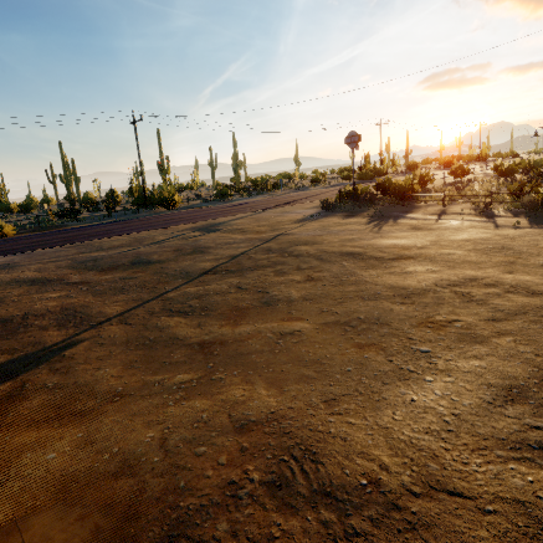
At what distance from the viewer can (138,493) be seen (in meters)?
4.08

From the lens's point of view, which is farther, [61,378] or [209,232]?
[209,232]

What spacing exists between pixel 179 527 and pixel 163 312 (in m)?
6.17

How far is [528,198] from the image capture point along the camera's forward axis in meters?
18.8

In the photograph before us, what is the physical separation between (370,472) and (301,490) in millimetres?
731

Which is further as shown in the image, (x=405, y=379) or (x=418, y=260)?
(x=418, y=260)

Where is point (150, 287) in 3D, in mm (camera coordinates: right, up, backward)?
(-3516, -467, -11572)

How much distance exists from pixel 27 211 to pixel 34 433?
46183 millimetres

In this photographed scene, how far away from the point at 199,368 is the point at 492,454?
4273 mm

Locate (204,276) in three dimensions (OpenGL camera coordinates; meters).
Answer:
(-2.06, -0.15, -12.21)

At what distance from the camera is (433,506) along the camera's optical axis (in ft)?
11.9

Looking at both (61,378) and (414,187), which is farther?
(414,187)

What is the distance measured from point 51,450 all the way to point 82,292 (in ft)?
24.6

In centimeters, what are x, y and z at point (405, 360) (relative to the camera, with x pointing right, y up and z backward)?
(210, -140, -626)

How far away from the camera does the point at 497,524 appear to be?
3.39 metres

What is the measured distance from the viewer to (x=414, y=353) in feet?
21.3

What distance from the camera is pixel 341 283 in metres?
10.4

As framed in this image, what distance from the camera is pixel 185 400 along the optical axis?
5699 millimetres

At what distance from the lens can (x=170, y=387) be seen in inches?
240

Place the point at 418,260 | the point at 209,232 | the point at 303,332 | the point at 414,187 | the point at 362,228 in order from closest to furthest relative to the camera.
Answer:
the point at 303,332 → the point at 418,260 → the point at 362,228 → the point at 209,232 → the point at 414,187

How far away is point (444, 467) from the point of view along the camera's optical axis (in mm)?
4060

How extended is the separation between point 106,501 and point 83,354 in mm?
4009

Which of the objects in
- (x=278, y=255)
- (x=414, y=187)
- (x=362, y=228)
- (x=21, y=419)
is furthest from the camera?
(x=414, y=187)
